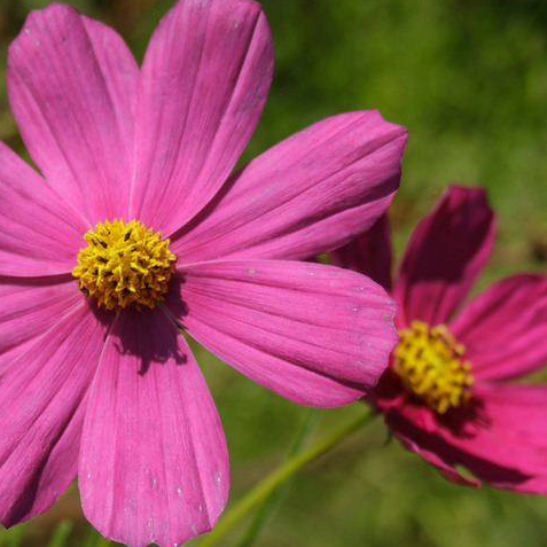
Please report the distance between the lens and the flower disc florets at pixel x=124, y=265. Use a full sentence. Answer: From the lens, the flower disc florets at pixel x=124, y=265 is about 15.4 centimetres away.
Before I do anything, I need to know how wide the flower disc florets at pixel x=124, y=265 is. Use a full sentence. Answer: In reality, the flower disc florets at pixel x=124, y=265 is 1.3 centimetres wide.
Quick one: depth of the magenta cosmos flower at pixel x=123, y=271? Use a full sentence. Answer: In this image, the depth of the magenta cosmos flower at pixel x=123, y=271 is roughly 15.4 centimetres.
